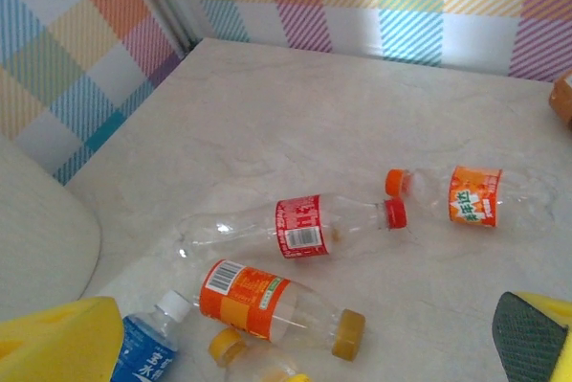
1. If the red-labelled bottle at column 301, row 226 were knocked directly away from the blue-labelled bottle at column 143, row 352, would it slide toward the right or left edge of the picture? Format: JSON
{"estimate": "right"}
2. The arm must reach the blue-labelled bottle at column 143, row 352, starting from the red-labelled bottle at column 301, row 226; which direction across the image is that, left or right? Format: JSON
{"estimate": "left"}
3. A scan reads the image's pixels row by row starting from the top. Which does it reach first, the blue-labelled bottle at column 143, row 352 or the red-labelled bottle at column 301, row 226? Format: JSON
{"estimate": "the red-labelled bottle"}
